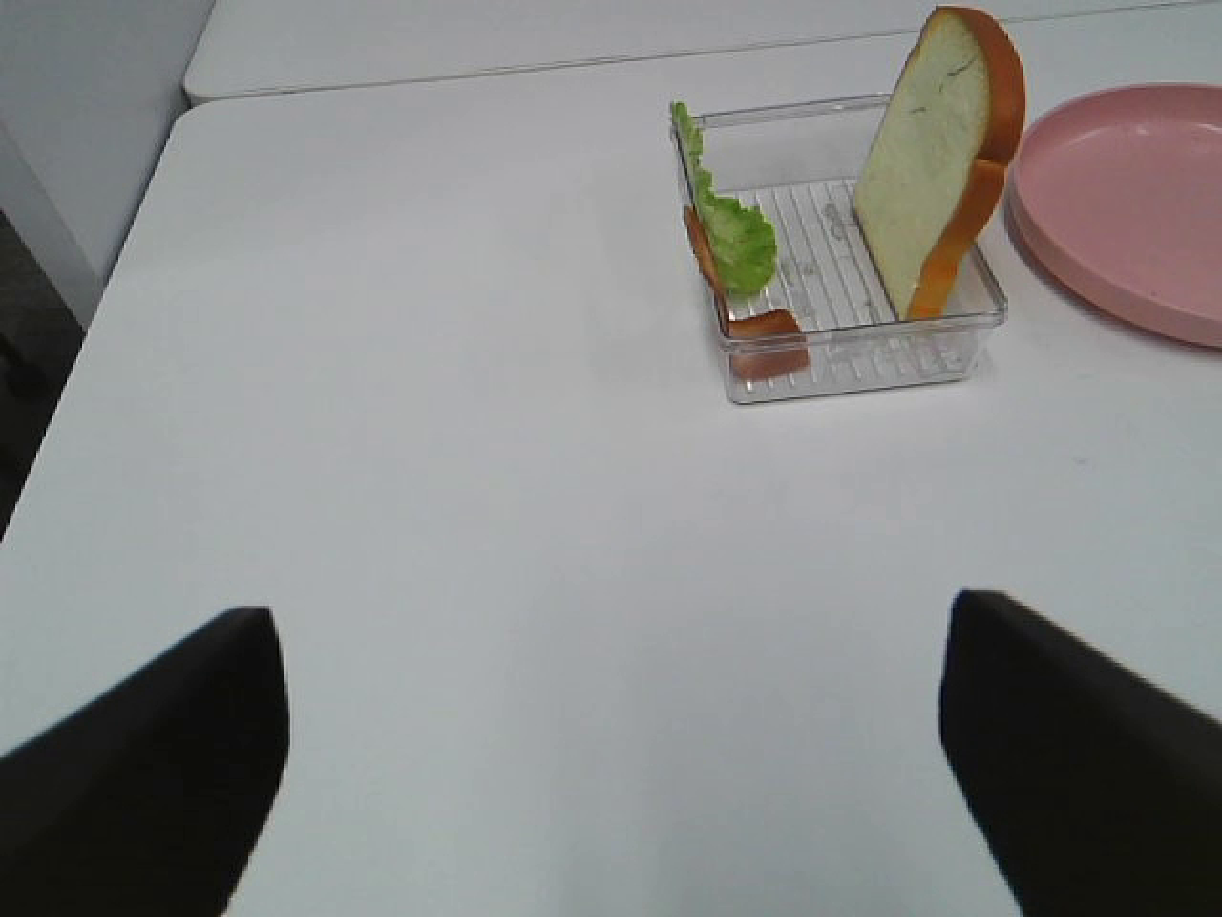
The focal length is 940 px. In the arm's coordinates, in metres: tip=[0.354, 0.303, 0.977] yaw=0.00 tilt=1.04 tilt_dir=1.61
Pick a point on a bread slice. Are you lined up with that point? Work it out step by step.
Bread slice: pixel (938, 163)
Where the gripper would land if it went straight down: below the picture
Error right in the picture ≈ 0.152 m
Error up in the picture ≈ 0.325 m
Picture right, in the arm's axes = (cos(yaw), sin(yaw)) = (cos(0.00), sin(0.00)) = (1.000, 0.000)
Picture up, in the arm's axes = (-sin(yaw), cos(yaw)) = (0.000, 1.000)
Move = error right * picture right + error up * picture up = 0.152 * (1.000, 0.000) + 0.325 * (0.000, 1.000) = (0.152, 0.325) m
Target = tip + move = (0.354, 0.303) + (0.152, 0.325) = (0.506, 0.628) m
Distance to move = sqrt(0.152^2 + 0.325^2) = 0.359 m
Lined up (within 0.02 m)? 0.359 >= 0.02, so no
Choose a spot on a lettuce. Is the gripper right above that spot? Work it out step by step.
Lettuce: pixel (734, 237)
Where the gripper would land if it went straight down: below the picture
Error right in the picture ≈ 0.059 m
Error up in the picture ≈ 0.328 m
Picture right, in the arm's axes = (cos(yaw), sin(yaw)) = (cos(0.00), sin(0.00)) = (1.000, 0.000)
Picture up, in the arm's axes = (-sin(yaw), cos(yaw)) = (0.000, 1.000)
Move = error right * picture right + error up * picture up = 0.059 * (1.000, 0.000) + 0.328 * (0.000, 1.000) = (0.059, 0.328) m
Target = tip + move = (0.354, 0.303) + (0.059, 0.328) = (0.413, 0.631) m
Distance to move = sqrt(0.059^2 + 0.328^2) = 0.333 m
Lined up (within 0.02 m)? 0.333 >= 0.02, so no
